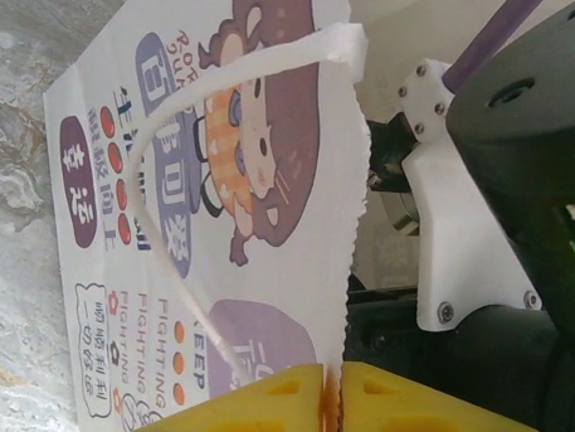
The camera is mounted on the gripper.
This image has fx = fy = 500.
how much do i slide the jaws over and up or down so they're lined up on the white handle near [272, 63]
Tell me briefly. Go 12 millimeters to the left and 54 millimeters up.
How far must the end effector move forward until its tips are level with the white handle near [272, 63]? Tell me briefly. I'd say 36 millimeters.
